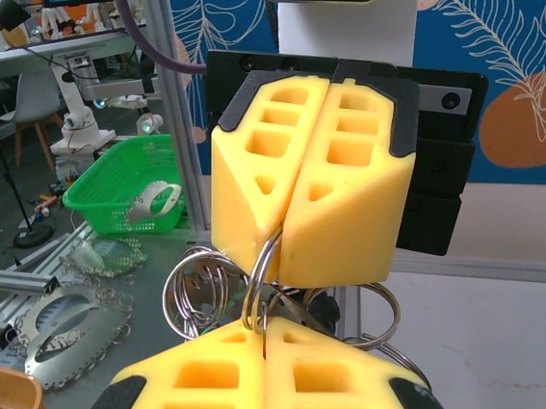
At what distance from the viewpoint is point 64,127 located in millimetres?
1192

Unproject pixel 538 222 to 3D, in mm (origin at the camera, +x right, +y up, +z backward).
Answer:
(481, -33, -695)

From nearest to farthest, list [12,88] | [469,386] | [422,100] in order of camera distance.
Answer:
1. [422,100]
2. [469,386]
3. [12,88]

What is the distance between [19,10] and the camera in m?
1.952

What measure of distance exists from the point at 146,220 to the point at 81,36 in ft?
1.258

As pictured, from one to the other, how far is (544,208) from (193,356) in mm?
782

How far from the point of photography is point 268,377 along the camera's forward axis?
6.4 centimetres

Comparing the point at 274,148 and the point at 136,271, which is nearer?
the point at 274,148

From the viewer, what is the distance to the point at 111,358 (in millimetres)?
557

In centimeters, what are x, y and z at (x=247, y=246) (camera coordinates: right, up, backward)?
(-0.5, -0.9, -7.9)

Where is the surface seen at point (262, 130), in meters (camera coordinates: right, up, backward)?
(-0.003, 0.018, -0.093)

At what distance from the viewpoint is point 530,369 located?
0.507 m

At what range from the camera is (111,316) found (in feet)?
2.015

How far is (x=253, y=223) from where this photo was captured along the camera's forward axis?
0.246 feet

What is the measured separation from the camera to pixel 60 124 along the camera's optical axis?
3411 mm

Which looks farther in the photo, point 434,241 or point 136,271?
point 136,271

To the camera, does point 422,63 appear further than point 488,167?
No

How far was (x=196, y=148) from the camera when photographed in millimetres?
743

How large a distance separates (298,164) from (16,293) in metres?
0.798

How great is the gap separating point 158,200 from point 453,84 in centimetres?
68.0

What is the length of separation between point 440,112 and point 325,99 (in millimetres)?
54

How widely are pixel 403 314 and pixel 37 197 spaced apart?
2976 mm

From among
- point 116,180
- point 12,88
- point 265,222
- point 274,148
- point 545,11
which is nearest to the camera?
point 265,222
